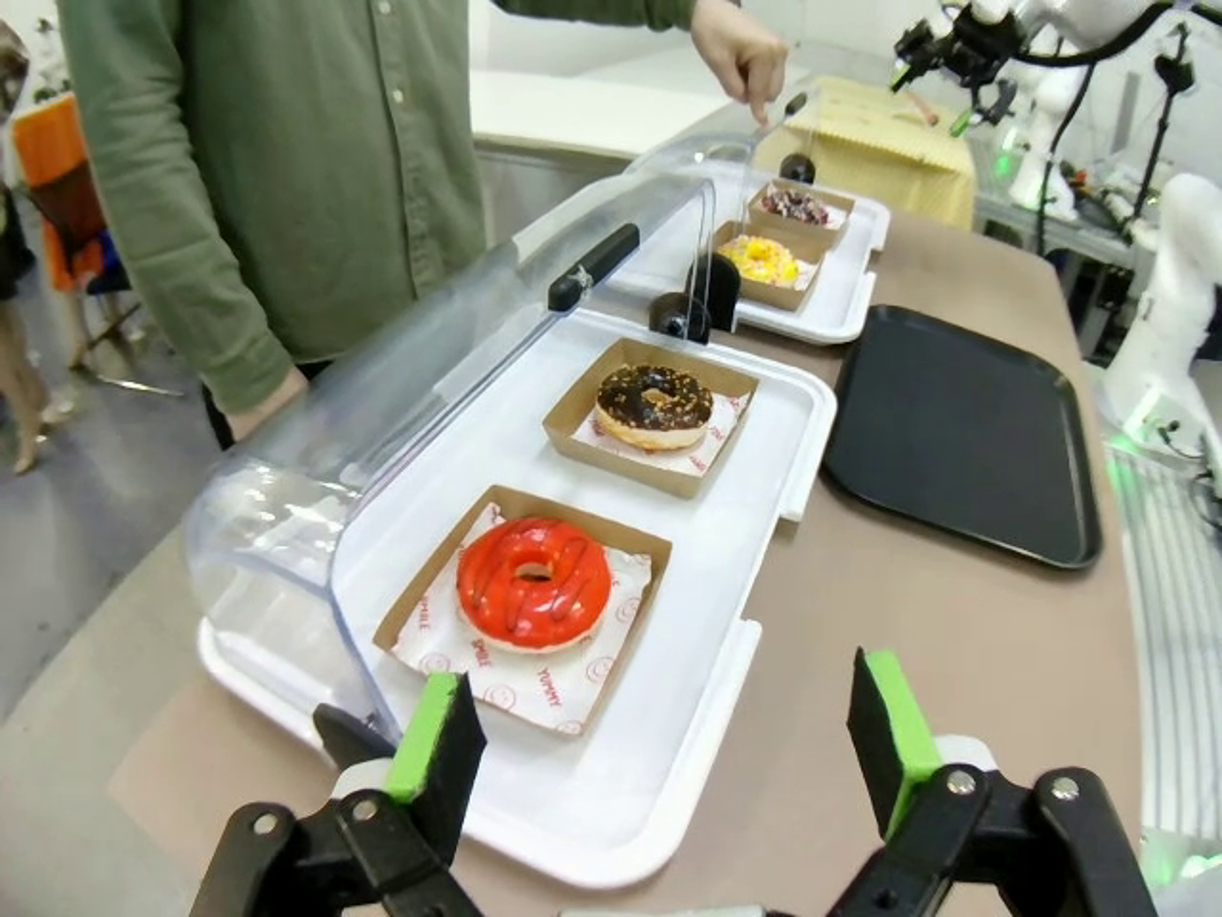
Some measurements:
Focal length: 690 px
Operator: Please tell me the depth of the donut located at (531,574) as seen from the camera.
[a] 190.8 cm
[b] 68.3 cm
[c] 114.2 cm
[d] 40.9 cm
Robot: [d] 40.9 cm
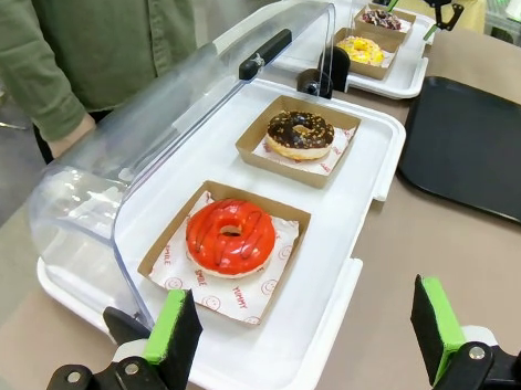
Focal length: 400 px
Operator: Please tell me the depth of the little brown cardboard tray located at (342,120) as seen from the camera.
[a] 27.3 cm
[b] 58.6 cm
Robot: [b] 58.6 cm
